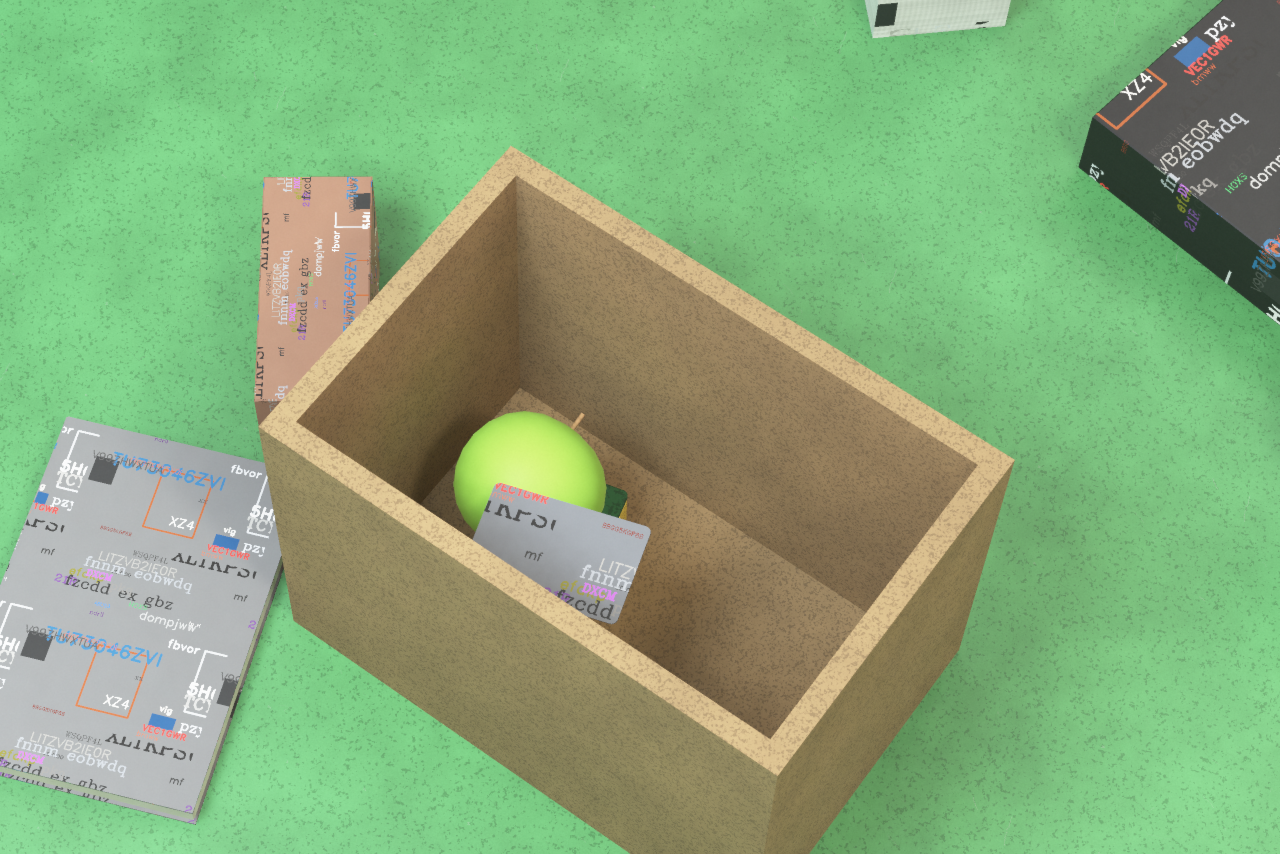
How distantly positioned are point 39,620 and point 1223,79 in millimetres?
741

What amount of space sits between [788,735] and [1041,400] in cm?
40.6

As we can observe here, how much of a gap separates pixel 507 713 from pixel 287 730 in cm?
14.2

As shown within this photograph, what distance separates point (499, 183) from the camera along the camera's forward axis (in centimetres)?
148.0

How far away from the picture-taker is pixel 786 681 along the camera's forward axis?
1.59 metres

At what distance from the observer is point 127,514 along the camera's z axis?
161.4 centimetres

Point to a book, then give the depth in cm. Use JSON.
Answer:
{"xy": [133, 617], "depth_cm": 158.4}

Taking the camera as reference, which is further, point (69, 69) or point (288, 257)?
point (69, 69)

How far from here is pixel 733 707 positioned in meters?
1.58

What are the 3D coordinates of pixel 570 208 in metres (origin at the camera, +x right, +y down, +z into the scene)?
(-0.035, -0.109, 1.474)

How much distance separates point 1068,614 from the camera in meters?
1.62

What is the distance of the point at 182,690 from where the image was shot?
156.5 cm

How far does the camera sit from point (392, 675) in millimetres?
1569

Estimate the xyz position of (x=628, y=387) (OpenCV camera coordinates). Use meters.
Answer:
(-0.006, -0.021, 1.586)

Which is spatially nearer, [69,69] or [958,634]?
[958,634]

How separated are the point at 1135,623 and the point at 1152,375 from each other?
0.516 ft

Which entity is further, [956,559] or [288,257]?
[288,257]

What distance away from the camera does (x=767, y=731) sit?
5.175ft
